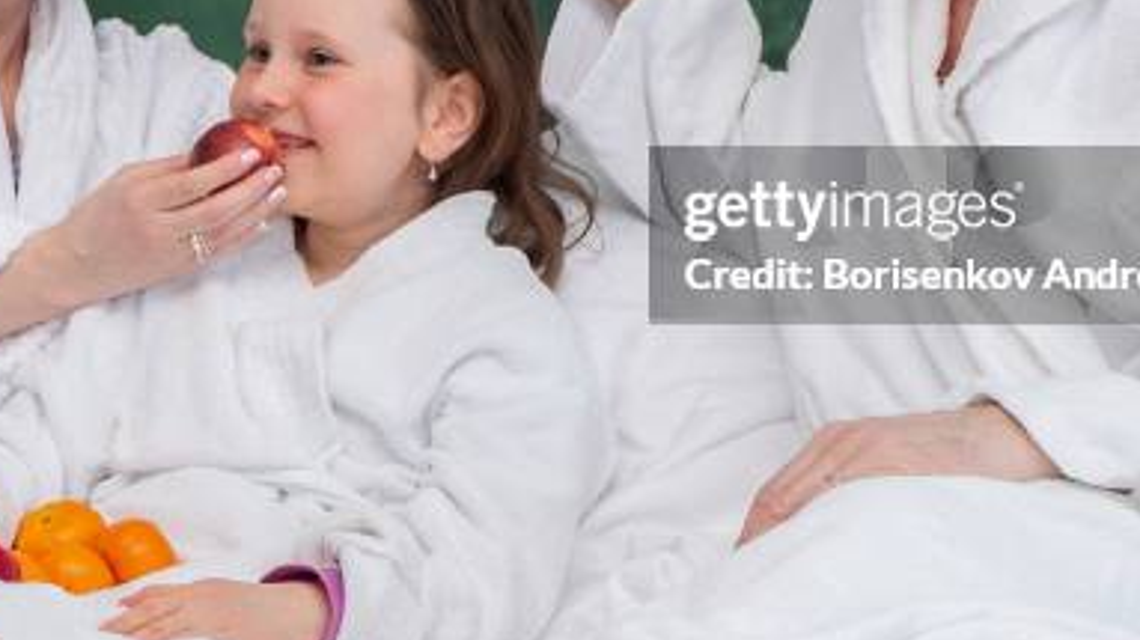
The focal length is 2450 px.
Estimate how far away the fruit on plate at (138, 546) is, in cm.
244.3
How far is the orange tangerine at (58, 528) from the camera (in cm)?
246.7
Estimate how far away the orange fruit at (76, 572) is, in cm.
240.8
